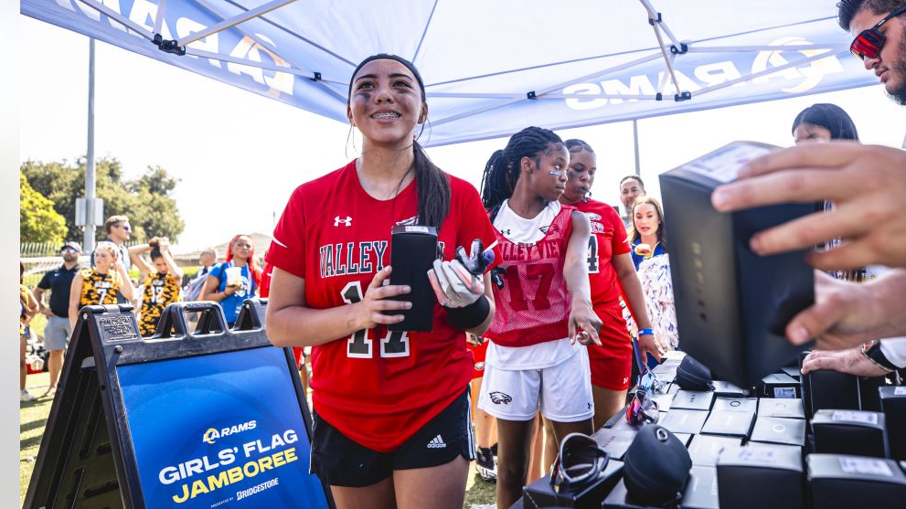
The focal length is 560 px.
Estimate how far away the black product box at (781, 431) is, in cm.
120.7
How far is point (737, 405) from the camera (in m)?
1.540
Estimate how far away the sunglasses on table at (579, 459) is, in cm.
106.5
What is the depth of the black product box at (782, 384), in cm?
177.2
